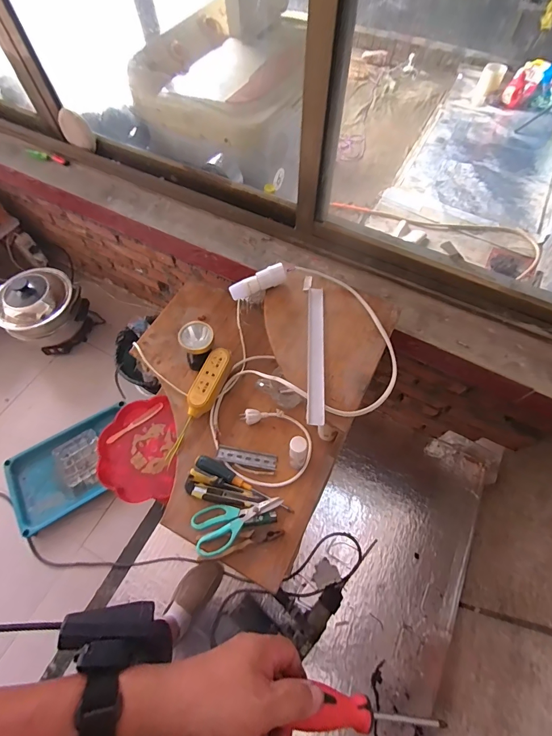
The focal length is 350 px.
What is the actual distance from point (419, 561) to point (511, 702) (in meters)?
0.392

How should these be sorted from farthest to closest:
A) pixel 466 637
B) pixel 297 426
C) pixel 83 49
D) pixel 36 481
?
pixel 83 49 > pixel 36 481 > pixel 466 637 > pixel 297 426

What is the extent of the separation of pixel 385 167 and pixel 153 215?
1812mm

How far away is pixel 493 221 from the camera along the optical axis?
199.7 centimetres

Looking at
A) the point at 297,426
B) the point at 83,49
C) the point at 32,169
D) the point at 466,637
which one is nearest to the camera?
the point at 297,426

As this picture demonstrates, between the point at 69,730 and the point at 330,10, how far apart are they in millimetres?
817

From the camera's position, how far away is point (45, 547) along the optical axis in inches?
43.24

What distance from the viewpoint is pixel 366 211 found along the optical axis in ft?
6.562

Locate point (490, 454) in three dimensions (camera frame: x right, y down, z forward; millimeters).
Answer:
(740, 296, 1202)

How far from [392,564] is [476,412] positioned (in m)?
0.524

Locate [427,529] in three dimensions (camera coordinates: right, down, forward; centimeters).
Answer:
(48.1, 50.9, 110.6)

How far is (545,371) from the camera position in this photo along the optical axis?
712 mm

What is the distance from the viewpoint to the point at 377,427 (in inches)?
51.24

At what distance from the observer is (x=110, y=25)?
1.556 meters

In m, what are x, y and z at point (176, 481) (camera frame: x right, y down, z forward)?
(-0.209, 0.239, 0.738)

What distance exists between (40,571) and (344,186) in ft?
7.447

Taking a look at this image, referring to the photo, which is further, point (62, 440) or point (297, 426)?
point (62, 440)

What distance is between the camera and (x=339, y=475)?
119.0 cm

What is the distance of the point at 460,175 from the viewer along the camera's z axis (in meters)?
2.204

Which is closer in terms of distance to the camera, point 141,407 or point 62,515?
point 141,407

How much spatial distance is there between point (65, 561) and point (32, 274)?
0.980 m

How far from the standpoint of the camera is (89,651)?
268 millimetres
